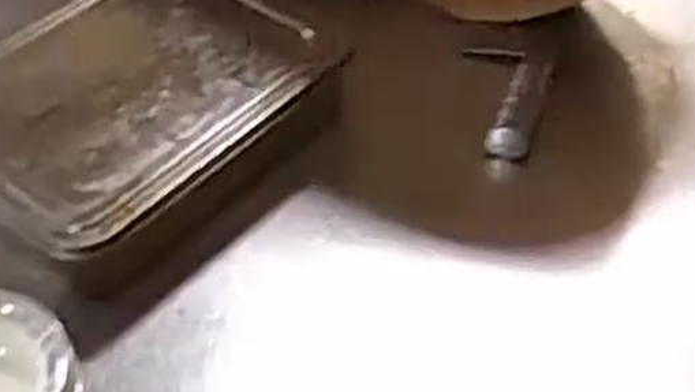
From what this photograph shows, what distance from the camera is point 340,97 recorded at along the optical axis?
2.964 feet

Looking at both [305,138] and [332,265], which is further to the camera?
[305,138]

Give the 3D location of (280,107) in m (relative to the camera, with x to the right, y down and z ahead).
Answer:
(-0.048, -0.064, 0.789)

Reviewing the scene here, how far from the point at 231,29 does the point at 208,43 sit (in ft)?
0.088

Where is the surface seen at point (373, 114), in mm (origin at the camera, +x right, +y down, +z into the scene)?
(22, -68, 909)

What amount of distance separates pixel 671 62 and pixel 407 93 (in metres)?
0.220

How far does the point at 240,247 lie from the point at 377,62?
215 mm

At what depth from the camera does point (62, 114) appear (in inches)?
30.35

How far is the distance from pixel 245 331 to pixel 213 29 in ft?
0.797

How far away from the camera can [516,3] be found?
2.913 ft

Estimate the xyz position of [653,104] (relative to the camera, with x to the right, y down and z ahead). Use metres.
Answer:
(0.241, -0.072, 0.844)

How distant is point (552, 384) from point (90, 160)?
362mm

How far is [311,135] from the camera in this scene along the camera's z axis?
0.923 metres

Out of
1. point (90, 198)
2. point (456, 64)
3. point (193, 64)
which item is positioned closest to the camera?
point (90, 198)

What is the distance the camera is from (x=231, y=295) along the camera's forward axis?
754 millimetres

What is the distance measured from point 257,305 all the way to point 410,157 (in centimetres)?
22.4

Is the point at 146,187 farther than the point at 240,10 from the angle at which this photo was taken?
No

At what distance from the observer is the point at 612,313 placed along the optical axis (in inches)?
30.75

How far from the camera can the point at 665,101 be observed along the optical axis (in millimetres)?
848

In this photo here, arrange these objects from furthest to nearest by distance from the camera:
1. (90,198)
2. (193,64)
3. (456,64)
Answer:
(456,64) > (193,64) > (90,198)

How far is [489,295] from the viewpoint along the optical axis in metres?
0.788

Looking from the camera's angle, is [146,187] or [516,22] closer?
[146,187]

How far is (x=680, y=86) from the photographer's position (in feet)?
2.828
